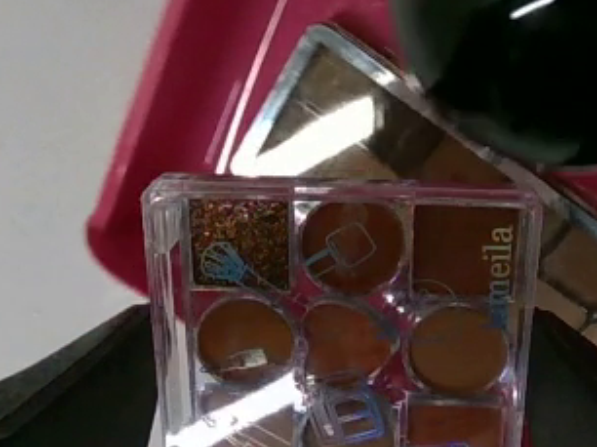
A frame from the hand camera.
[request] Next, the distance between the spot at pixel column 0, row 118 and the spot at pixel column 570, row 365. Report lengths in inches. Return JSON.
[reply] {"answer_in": 8.8}
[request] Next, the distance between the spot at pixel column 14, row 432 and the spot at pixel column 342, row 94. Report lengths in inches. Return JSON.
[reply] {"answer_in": 5.5}
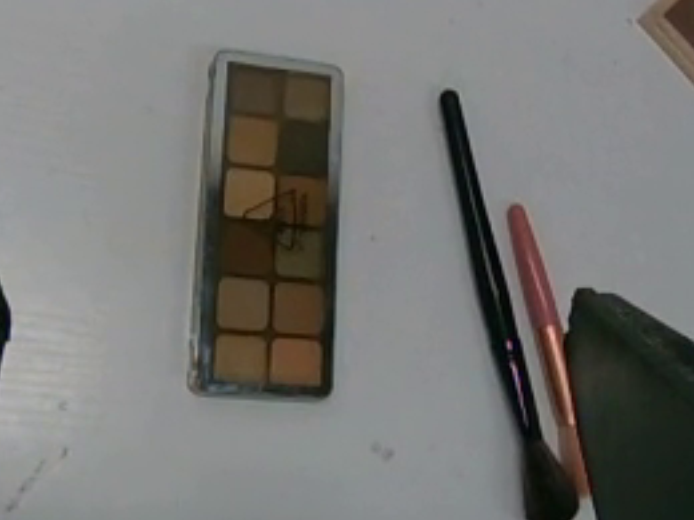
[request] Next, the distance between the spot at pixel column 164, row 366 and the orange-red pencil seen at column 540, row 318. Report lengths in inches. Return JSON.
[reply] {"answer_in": 5.9}
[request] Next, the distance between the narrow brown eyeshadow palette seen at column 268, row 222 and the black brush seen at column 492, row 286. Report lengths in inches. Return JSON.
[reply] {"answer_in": 3.7}
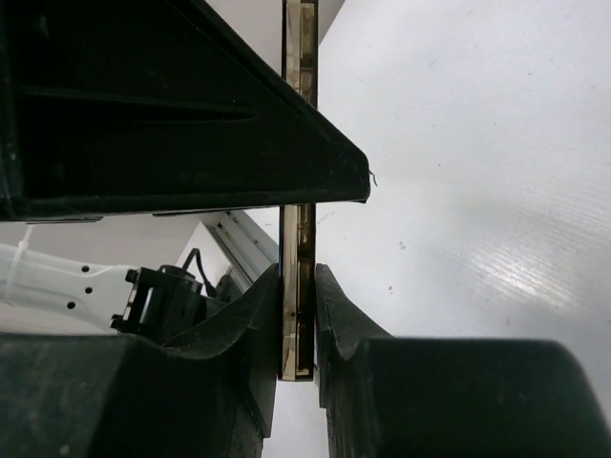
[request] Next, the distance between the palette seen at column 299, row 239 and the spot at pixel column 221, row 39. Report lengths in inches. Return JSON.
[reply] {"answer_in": 2.5}
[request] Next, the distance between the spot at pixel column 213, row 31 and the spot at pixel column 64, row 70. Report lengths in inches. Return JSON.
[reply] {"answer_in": 1.3}
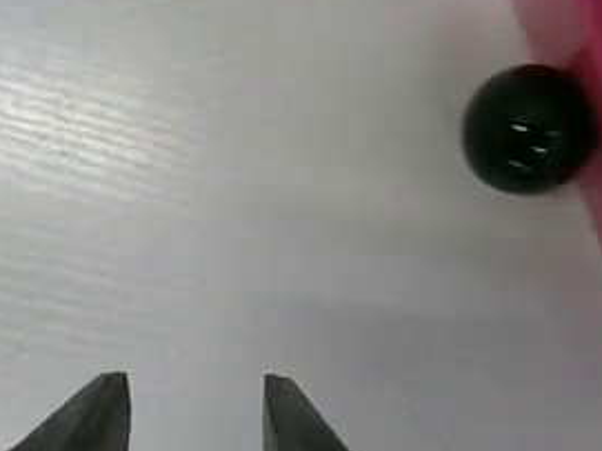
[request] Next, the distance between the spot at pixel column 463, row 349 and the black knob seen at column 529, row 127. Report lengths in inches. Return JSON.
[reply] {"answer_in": 2.7}
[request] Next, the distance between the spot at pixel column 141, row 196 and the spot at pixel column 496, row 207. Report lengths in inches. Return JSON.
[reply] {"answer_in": 3.7}
